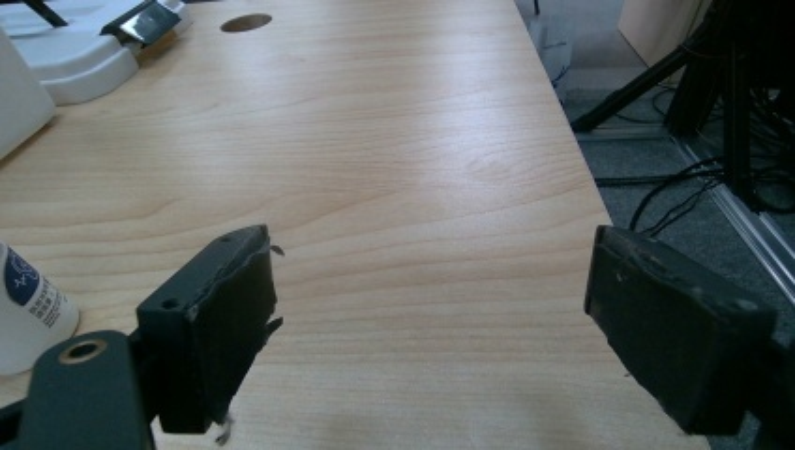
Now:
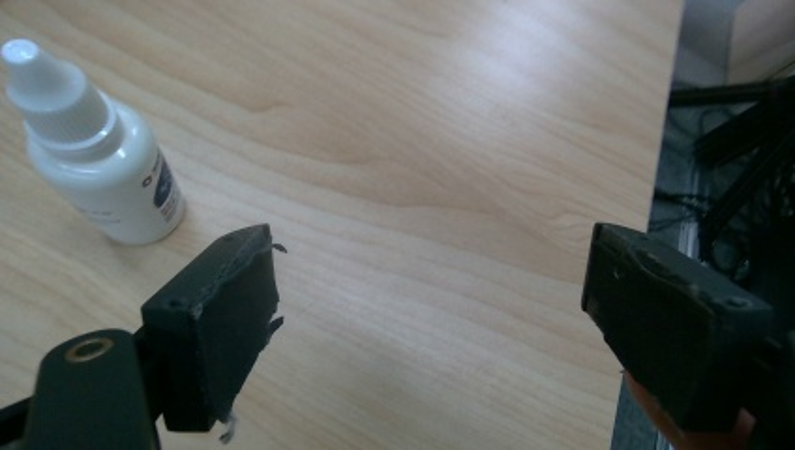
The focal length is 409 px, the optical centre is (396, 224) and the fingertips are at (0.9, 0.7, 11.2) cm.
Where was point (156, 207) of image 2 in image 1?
[18, 305]
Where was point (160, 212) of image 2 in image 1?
[29, 312]
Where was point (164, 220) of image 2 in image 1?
[41, 323]
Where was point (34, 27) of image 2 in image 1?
out of view
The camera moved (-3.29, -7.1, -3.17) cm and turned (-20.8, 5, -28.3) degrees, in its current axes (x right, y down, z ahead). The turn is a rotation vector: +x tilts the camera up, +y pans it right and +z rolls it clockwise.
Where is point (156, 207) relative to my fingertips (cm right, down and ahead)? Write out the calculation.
Match in image 1: (18, 305)
Lens distortion: small
Without the rotation = (18, 305) rotated by (20.8, -5, 28.3) degrees = (-43, -74)
Parallax in y = -74 - 207 = -281 px
Pixels from centre = -74 - 224 = -298 px
Depth = (focal length * move down - pixels from centre * move ahead) / parallax = (409 * (-7.1) - (-298) * (-3.17)) / (-281) = (-2903.9 - 944.66) / (-281) = -3848.56 / (-281) = 13.7 cm
Right of the camera = (x - centre x) * depth / focal length = (156 - 396) * 13.7 / 409 = -8.0 cm
Down from the camera = (y - centre y) * depth / focal length = (207 - 224) * 13.7 / 409 = -0.6 cm
From the fingertips = (right, down, depth) - fingertips = (-8.0, -0.6, 13.7) - (0.9, 0.7, 11.2) = (-8.9, -1.3, 2.5) cm
Would the fingertips close on that exact spot? no
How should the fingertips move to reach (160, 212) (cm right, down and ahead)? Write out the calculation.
Match in image 1: (29, 312)
Lens distortion: small
Without the rotation = (29, 312) rotated by (20.8, -5, 28.3) degrees = (-30, -58)
Parallax in y = -58 - 212 = -270 px
Pixels from centre = -58 - 224 = -282 px
Depth = (focal length * move down - pixels from centre * move ahead) / parallax = (409 * (-7.1) - (-282) * (-3.17)) / (-270) = (-2903.9 - 893.94) / (-270) = -3797.84 / (-270) = 14.1 cm
Right of the camera = (x - centre x) * depth / focal length = (160 - 396) * 14.1 / 409 = -8.1 cm
Down from the camera = (y - centre y) * depth / focal length = (212 - 224) * 14.1 / 409 = -0.4 cm
From the fingertips = (right, down, depth) - fingertips = (-8.1, -0.4, 14.1) - (0.9, 0.7, 11.2) = (-9.0, -1.1, 2.9) cm
Would the fingertips close on that exact spot? no
